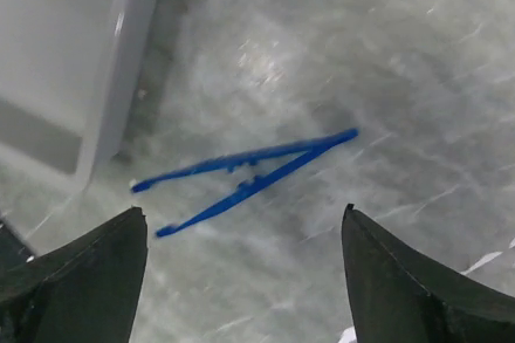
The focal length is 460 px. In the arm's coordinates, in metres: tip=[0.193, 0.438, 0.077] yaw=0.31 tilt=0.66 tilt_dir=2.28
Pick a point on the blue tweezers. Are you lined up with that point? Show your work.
Blue tweezers: at (311, 148)
Going straight down, the gripper lands at: (284, 172)
Offset right in the picture ≈ 0.011 m
Offset up in the picture ≈ 0.011 m
Picture right, in the arm's axes = (cos(yaw), sin(yaw)) = (cos(0.31), sin(0.31)) = (0.952, 0.305)
Picture up, in the arm's axes = (-sin(yaw), cos(yaw)) = (-0.305, 0.952)
Move = offset right · picture right + offset up · picture up = 0.011 · (0.952, 0.305) + 0.011 · (-0.305, 0.952) = (0.007, 0.014) m
Goal = tip + move = (0.193, 0.438) + (0.007, 0.014) = (0.200, 0.452) m
Length of the move = √(0.007² + 0.014²) = 0.016 m
Lined up (within 0.02 m)? 0.016 < 0.02, so yes
